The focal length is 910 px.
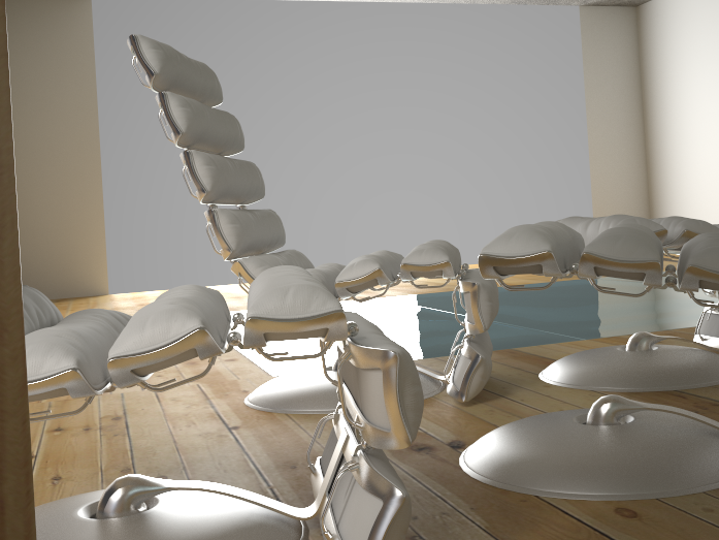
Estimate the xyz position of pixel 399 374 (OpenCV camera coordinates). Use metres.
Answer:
(0.05, 0.13, 1.15)

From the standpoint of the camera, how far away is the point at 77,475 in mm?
1859

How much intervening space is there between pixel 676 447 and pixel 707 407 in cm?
54

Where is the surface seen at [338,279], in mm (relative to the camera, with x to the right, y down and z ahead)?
(-50, 22, 2247)

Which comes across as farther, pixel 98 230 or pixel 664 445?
pixel 98 230

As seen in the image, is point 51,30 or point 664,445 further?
point 51,30

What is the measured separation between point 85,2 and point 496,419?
6.49 m

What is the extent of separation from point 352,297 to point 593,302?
239 cm

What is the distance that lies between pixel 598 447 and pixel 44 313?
94 cm

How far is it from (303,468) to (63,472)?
0.50m

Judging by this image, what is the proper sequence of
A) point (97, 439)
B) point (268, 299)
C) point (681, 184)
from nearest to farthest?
point (268, 299) → point (97, 439) → point (681, 184)

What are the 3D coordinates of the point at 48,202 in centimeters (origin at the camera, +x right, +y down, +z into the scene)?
(-249, -54, 745)

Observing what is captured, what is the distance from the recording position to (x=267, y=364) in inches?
123

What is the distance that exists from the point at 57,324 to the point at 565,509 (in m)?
0.82

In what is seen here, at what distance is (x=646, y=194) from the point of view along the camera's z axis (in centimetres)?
903

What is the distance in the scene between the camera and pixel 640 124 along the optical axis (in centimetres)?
899

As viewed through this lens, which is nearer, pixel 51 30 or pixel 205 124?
pixel 205 124

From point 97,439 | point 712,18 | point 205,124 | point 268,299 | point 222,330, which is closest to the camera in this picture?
point 268,299

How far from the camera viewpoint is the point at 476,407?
2216 millimetres

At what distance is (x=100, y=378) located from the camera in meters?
1.21

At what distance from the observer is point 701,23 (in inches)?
315

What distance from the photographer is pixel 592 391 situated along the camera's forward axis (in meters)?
2.30

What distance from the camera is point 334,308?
114 centimetres
